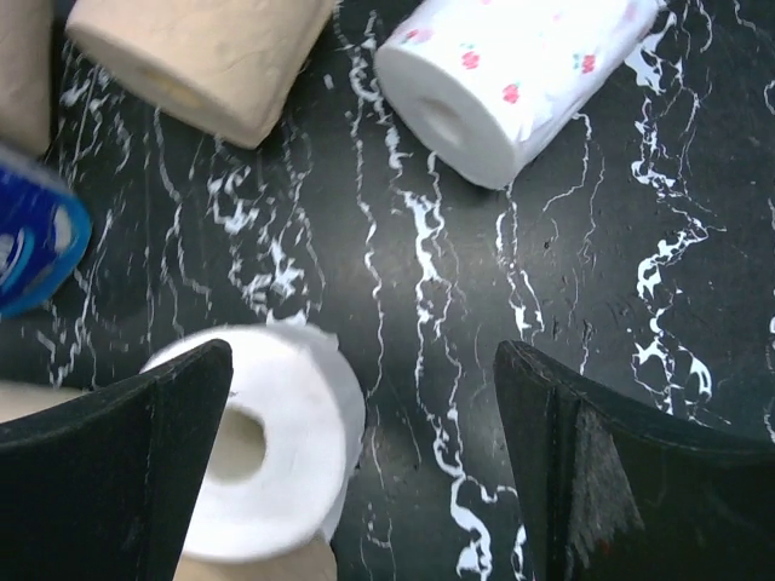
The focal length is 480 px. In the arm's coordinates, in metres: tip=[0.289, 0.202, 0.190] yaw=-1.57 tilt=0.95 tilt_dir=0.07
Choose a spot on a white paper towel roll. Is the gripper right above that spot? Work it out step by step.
White paper towel roll: pixel (259, 508)
Where the gripper would land: (391, 336)
Gap right in the picture ≈ -0.056 m
Gap up in the picture ≈ -0.078 m
Picture right, in the arm's axes = (cos(yaw), sin(yaw)) = (cos(-1.57), sin(-1.57)) = (0.001, -1.000)
Picture up, in the arm's axes = (-sin(yaw), cos(yaw)) = (1.000, 0.001)
Move = gap right × picture right + gap up × picture up = -0.056 × (0.001, -1.000) + (-0.078) × (1.000, 0.001) = (-0.078, 0.056) m
Goal = tip + move = (0.289, 0.202) + (-0.078, 0.056) = (0.211, 0.258) m
Distance to move = √((-0.078)² + 0.056²) = 0.096 m
Lined up (within 0.02 m)? 0.096 ≥ 0.02, so no
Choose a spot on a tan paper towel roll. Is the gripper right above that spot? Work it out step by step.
Tan paper towel roll: pixel (219, 63)
Where the gripper would land: (391, 336)
Gap right in the picture ≈ -0.086 m
Gap up in the picture ≈ 0.142 m
Picture right, in the arm's axes = (cos(yaw), sin(yaw)) = (cos(-1.57), sin(-1.57)) = (0.001, -1.000)
Picture up, in the arm's axes = (-sin(yaw), cos(yaw)) = (1.000, 0.001)
Move = gap right × picture right + gap up × picture up = -0.086 × (0.001, -1.000) + 0.142 × (1.000, 0.001) = (0.142, 0.086) m
Goal = tip + move = (0.289, 0.202) + (0.142, 0.086) = (0.431, 0.288) m
Distance to move = √(0.142² + 0.086²) = 0.166 m
Lined up (within 0.02 m)? 0.166 ≥ 0.02, so no
